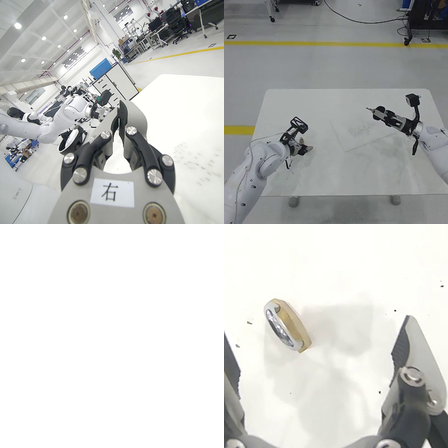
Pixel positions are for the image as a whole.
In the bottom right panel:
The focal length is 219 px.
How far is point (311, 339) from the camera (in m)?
0.192
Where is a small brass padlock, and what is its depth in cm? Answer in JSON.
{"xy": [287, 324], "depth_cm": 16.2}
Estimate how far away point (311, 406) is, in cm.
19.3
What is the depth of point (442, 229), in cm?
18.1
